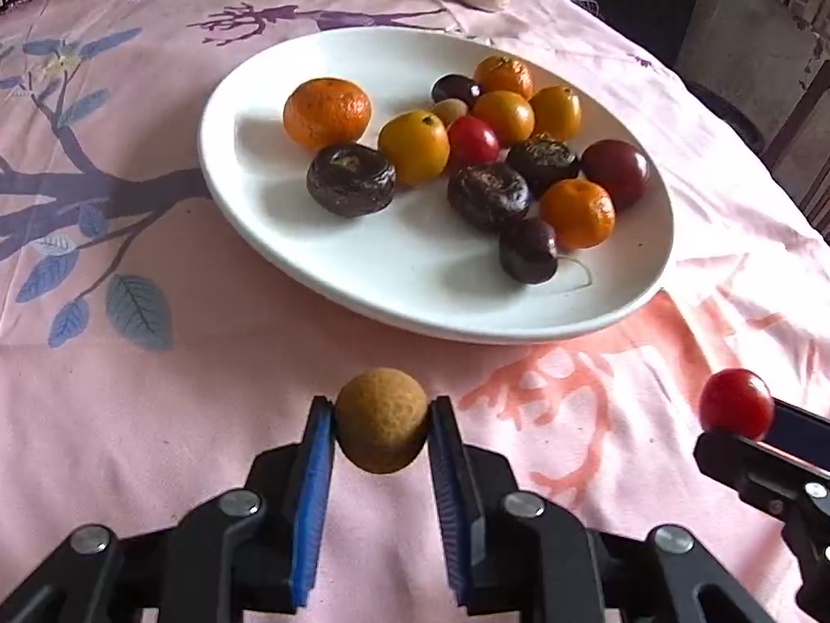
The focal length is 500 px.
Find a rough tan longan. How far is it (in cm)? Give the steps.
Pixel: (382, 430)
Opposite edges: (382, 367), (382, 474)
Apparent size = 474 - 367 = 107 px
True size ≈ 2.6 cm
Depth = focal length × true size / apparent size = 500 × 2.6 / 107 = 12.1 cm
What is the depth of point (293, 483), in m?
0.082
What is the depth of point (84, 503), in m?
0.139
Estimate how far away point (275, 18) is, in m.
0.380
